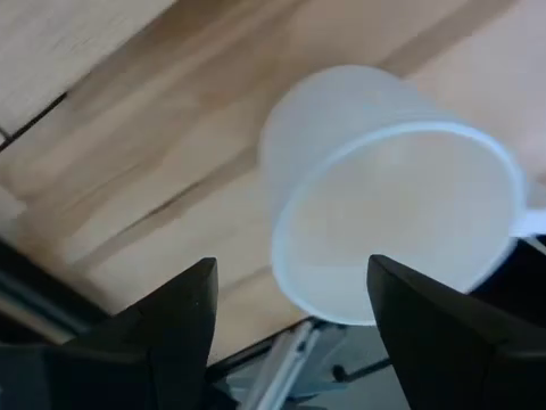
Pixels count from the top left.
**Question:** What tool-frame translation puts the tip on the small white mug located at (444, 175)?
1: right: 2.7 inches, up: 0.6 inches and forward: 2.1 inches
2: left: 2.7 inches, up: 0.6 inches and forward: 2.1 inches
**Answer:** 1: right: 2.7 inches, up: 0.6 inches and forward: 2.1 inches

